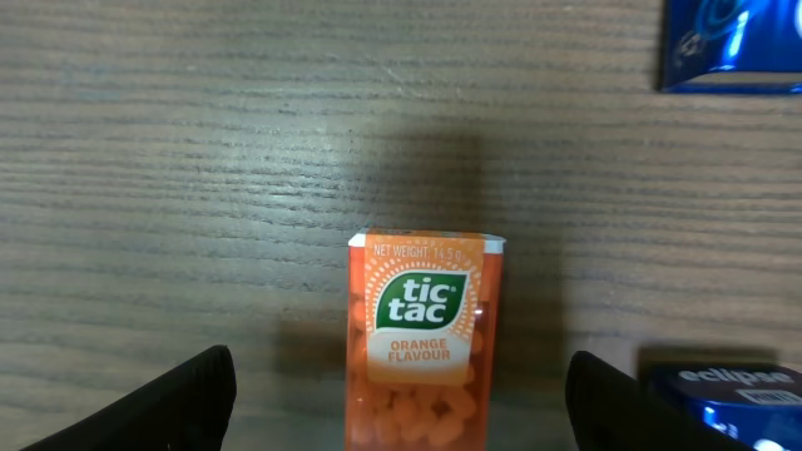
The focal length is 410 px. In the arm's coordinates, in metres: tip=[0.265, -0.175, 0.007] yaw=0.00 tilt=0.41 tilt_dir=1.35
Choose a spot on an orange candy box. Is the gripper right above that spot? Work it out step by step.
Orange candy box: at (417, 345)
Where the gripper would land: (393, 376)
Error right in the picture ≈ 0.006 m
Error up in the picture ≈ 0.010 m
Picture right, in the arm's axes = (cos(yaw), sin(yaw)) = (cos(0.00), sin(0.00)) = (1.000, 0.000)
Picture up, in the arm's axes = (-sin(yaw), cos(yaw)) = (0.000, 1.000)
Move = error right × picture right + error up × picture up = 0.006 × (1.000, 0.000) + 0.010 × (0.000, 1.000) = (0.006, 0.010) m
Target = tip + move = (0.265, -0.175) + (0.006, 0.010) = (0.271, -0.165) m
Distance to move = √(0.006² + 0.010²) = 0.012 m
Lined up (within 0.02 m)? 0.012 < 0.02, so yes
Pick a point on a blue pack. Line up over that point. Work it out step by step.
Blue pack: at (724, 385)
Where the gripper would land: (393, 376)
Error right in the picture ≈ 0.084 m
Error up in the picture ≈ -0.003 m
Picture right, in the arm's axes = (cos(yaw), sin(yaw)) = (cos(0.00), sin(0.00)) = (1.000, 0.000)
Picture up, in the arm's axes = (-sin(yaw), cos(yaw)) = (0.000, 1.000)
Move = error right × picture right + error up × picture up = 0.084 × (1.000, 0.000) + (-0.003) × (0.000, 1.000) = (0.084, -0.003) m
Target = tip + move = (0.265, -0.175) + (0.084, -0.003) = (0.349, -0.178) m
Distance to move = √(0.084² + (-0.003)²) = 0.084 m
Lined up already (within 0.02 m)? 0.084 ≥ 0.02, so no
